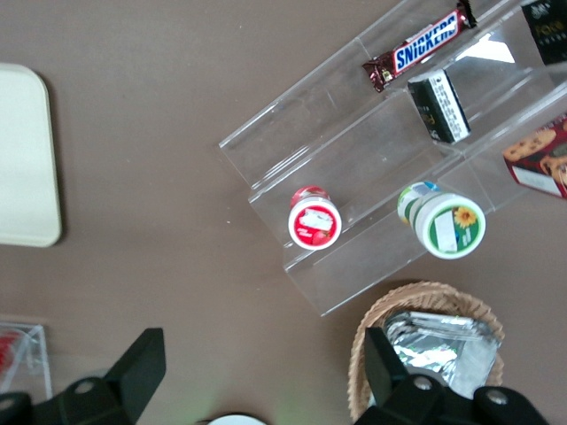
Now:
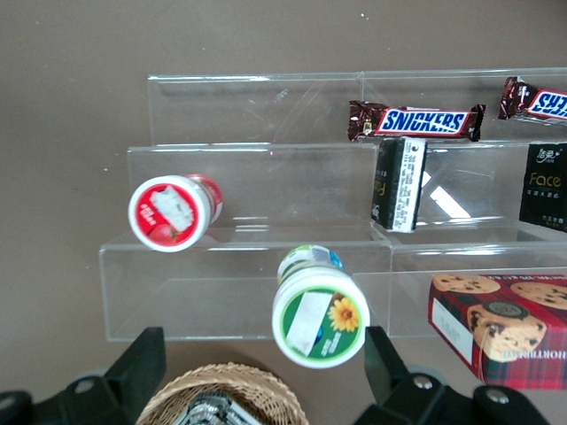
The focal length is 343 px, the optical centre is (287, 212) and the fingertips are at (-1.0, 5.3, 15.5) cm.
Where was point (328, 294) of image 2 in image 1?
[448, 211]
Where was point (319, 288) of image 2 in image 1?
[440, 212]
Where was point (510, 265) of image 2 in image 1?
[556, 108]
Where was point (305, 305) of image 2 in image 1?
[439, 226]
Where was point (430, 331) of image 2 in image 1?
[521, 189]
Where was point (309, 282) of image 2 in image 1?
[433, 213]
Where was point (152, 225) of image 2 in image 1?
[311, 237]
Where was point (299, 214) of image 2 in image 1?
[381, 169]
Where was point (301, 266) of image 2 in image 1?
[418, 205]
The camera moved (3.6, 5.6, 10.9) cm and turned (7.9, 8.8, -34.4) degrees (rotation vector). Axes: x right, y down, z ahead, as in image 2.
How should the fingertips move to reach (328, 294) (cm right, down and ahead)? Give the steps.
In image 1: (448, 211)
Lens distortion: small
Corrected for the turn = (448, 211) rotated by (-7.9, -8.8, 34.4) degrees = (354, 329)
Parallax in y = 329 - 294 = 35 px
Pixels from centre = 329 - 212 = 117 px
Depth = (focal length · move down - pixels from centre · move ahead) / parallax = (343 · 5.6 - 117 · 10.9) / 35 = (1920.8 - 1275.3) / 35 = 645.5 / 35 = 18.4 cm
Right of the camera = (x - centre x) · depth / focal length = (328 - 287) · 18.4 / 343 = 2.2 cm
Down from the camera = (y - centre y) · depth / focal length = (294 - 212) · 18.4 / 343 = 4.4 cm
From the fingertips = (right, down, depth) - fingertips = (2.2, 4.4, 18.4) - (-1.0, 5.3, 15.5) = (3.2, -0.9, 2.9) cm
Between the fingers? no
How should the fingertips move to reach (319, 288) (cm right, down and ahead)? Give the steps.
In image 1: (440, 212)
Lens distortion: small
Corrected for the turn = (440, 212) rotated by (-7.9, -8.8, 34.4) degrees = (347, 325)
Parallax in y = 325 - 288 = 37 px
Pixels from centre = 325 - 212 = 113 px
Depth = (focal length · move down - pixels from centre · move ahead) / parallax = (343 · 5.6 - 113 · 10.9) / 37 = (1920.8 - 1231.7) / 37 = 689.1 / 37 = 18.6 cm
Right of the camera = (x - centre x) · depth / focal length = (319 - 287) · 18.6 / 343 = 1.7 cm
Down from the camera = (y - centre y) · depth / focal length = (288 - 212) · 18.6 / 343 = 4.1 cm
From the fingertips = (right, down, depth) - fingertips = (1.7, 4.1, 18.6) - (-1.0, 5.3, 15.5) = (2.7, -1.2, 3.1) cm
Between the fingers? no
